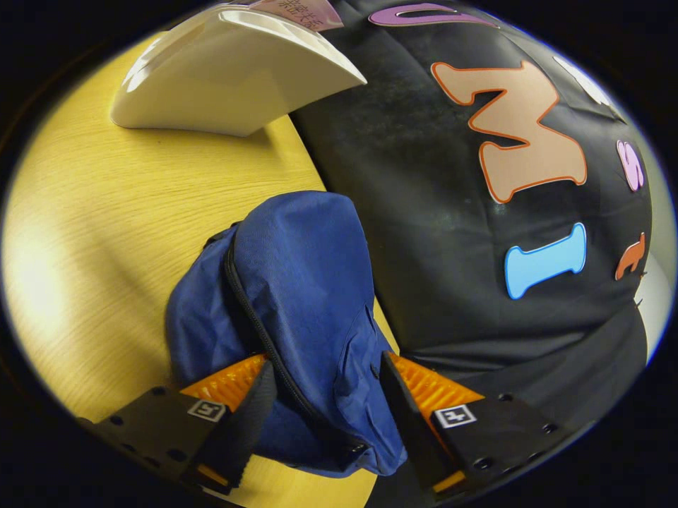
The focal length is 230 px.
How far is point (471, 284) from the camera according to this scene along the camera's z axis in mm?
497

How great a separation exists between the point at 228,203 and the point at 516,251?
588 millimetres

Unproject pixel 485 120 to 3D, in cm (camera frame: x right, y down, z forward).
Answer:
(30.3, -32.0, 31.4)

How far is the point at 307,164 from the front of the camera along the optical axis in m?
0.457

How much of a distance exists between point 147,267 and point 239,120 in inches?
8.82

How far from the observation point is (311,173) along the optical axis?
45.9 centimetres

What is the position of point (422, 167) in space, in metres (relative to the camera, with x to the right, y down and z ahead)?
(0.176, -0.209, 0.424)

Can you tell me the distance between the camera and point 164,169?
0.483 ft

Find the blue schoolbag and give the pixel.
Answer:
(298, 296)

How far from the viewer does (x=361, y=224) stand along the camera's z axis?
0.523 metres

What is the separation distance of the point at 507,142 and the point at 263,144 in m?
0.483

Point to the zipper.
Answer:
(256,317)

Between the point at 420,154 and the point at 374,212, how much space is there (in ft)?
0.605

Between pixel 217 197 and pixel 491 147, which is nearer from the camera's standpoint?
pixel 217 197

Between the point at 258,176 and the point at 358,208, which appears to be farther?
the point at 358,208

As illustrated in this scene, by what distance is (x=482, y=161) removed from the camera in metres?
0.369

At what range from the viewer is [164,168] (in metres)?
0.146

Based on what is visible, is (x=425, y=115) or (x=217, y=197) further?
(x=425, y=115)

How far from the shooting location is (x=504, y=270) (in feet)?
1.480
